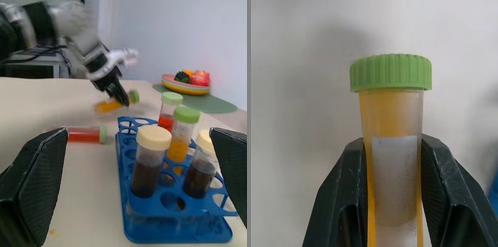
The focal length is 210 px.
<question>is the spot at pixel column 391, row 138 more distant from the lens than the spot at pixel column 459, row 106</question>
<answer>No.</answer>
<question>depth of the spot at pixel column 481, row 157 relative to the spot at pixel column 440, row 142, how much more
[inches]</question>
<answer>2.4 in.</answer>
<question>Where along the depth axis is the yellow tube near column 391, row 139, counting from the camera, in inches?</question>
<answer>3.1 in.</answer>
